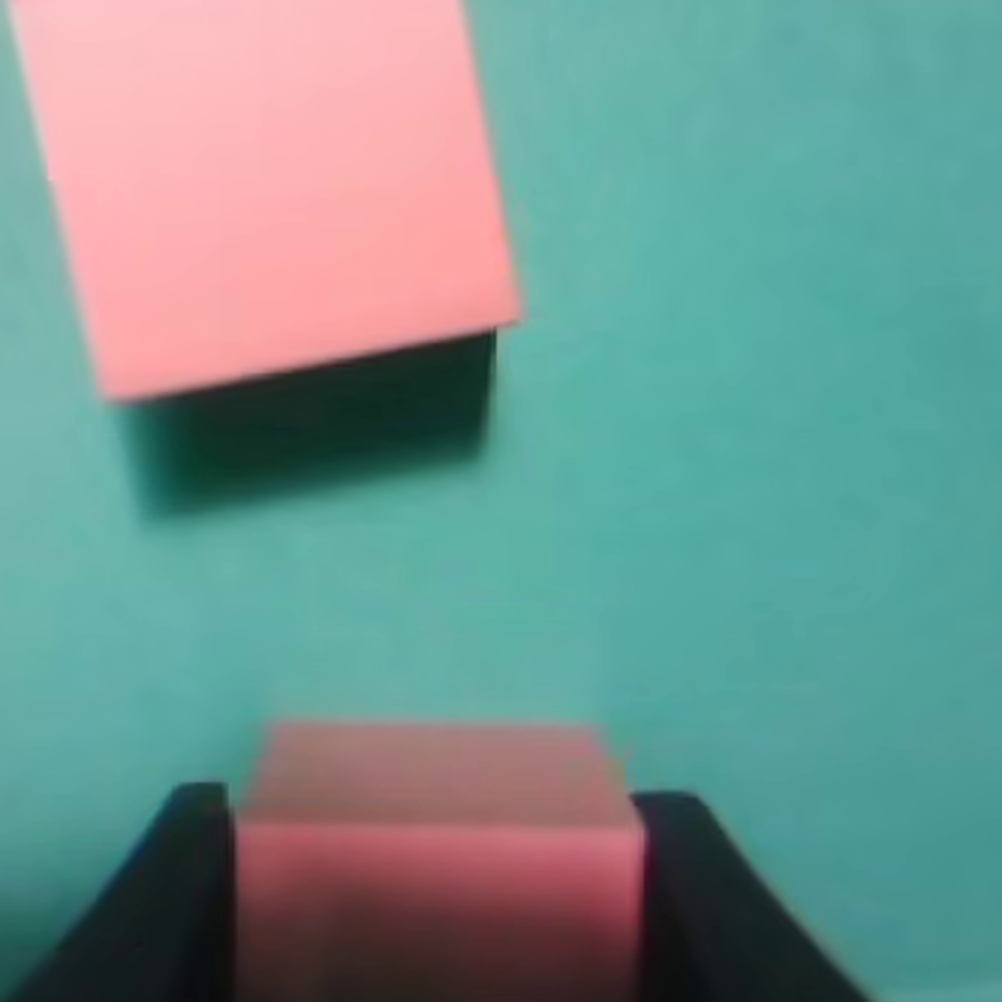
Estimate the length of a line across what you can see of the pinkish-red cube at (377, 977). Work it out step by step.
Actual size ≈ 2.8 cm
Opposite edges: (237, 973), (634, 985)
Apparent size = √((634 - 237)² + (985 - 973)²) = 397 px
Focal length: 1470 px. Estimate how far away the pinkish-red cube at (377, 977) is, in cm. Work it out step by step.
Distance from the camera = focal length · actual size / apparent size = 1470 · 2.8 / 397 = 10.4 cm
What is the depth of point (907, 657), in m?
0.132
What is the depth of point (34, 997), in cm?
8.6
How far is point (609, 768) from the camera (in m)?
0.121
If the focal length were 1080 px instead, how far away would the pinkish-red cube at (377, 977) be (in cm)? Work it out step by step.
Distance from the camera = focal length · actual size / apparent size = 1080 · 2.8 / 397 = 7.6 cm
